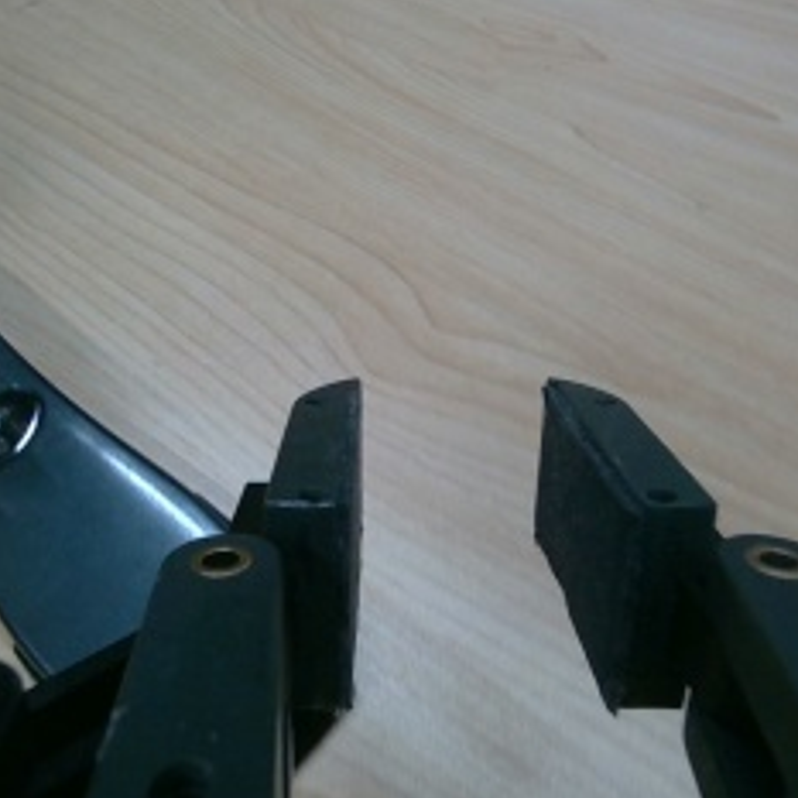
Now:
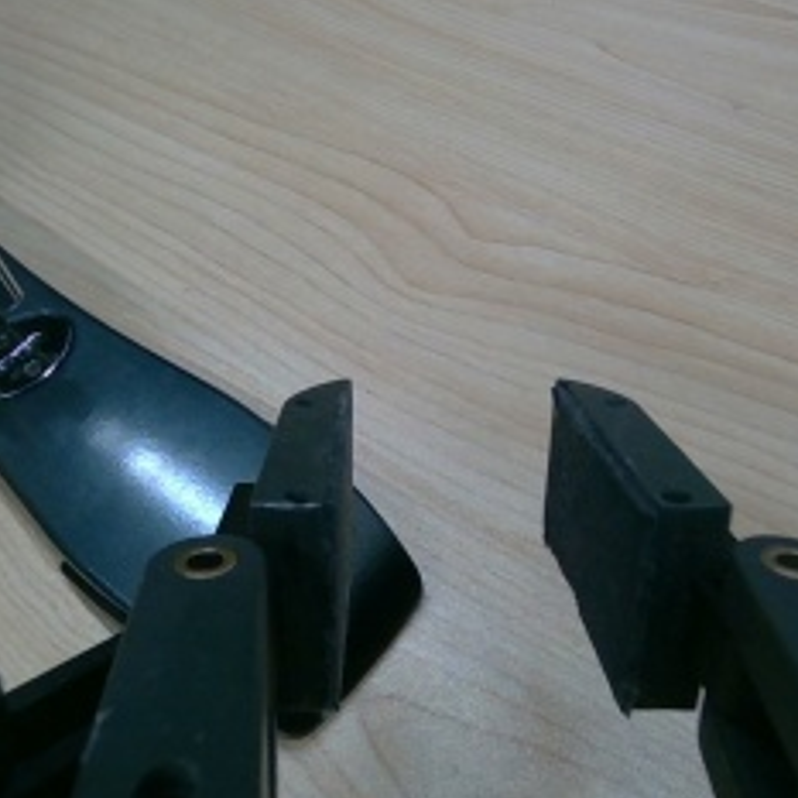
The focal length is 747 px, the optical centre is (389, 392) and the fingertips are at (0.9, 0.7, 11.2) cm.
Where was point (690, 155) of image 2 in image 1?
[650, 255]
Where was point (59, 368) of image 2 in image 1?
[26, 446]
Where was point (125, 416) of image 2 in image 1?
[87, 497]
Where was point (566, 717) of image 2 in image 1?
out of view
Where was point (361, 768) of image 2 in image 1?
out of view
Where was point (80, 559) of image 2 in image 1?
[29, 646]
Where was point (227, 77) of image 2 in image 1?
[214, 137]
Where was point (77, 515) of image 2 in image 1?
[30, 601]
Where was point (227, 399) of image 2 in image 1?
[185, 487]
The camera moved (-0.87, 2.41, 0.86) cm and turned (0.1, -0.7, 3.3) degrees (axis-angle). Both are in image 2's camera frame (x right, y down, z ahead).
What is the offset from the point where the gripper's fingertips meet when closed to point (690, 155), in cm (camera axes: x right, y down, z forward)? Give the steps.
In image 1: (650, 255)
Lens distortion: small
Corrected for the turn = (650, 255) rotated by (-0.1, 0.7, -3.3) degrees = (652, 241)
Disparity in y = 241 - 155 = 86 px
Pixels from centre = 241 - 392 = -151 px
Depth = (focal length * move down - pixels from centre * move ahead) / disparity = (747 * 2.41 - (-151) * 0.86) / 86 = (1800.27 - (-129.86)) / 86 = 1930.13 / 86 = 22.4 cm
Right of the camera = (x - centre x) * depth / focal length = (690 - 389) * 22.4 / 747 = 9.0 cm
Down from the camera = (y - centre y) * depth / focal length = (155 - 392) * 22.4 / 747 = -7.1 cm
Offset = (right, down, depth) - fingertips = (9.0, -7.1, 22.4) - (0.9, 0.7, 11.2) = (8.1, -7.8, 11.2) cm
Would closing now pinch that exact spot? no
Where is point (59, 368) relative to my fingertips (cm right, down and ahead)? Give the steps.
In image 1: (26, 446)
Lens distortion: small
Corrected for the turn = (26, 446) rotated by (-0.1, 0.7, -3.3) degrees = (41, 467)
Disparity in y = 467 - 368 = 99 px
Pixels from centre = 467 - 392 = 75 px
Depth = (focal length * move down - pixels from centre * move ahead) / disparity = (747 * 2.41 - 75 * 0.86) / 99 = (1800.27 - 64.5) / 99 = 1735.77 / 99 = 17.5 cm
Right of the camera = (x - centre x) * depth / focal length = (59 - 389) * 17.5 / 747 = -7.7 cm
Down from the camera = (y - centre y) * depth / focal length = (368 - 392) * 17.5 / 747 = -0.6 cm
Offset = (right, down, depth) - fingertips = (-7.7, -0.6, 17.5) - (0.9, 0.7, 11.2) = (-8.6, -1.3, 6.3) cm
Would closing now pinch that exact spot? no
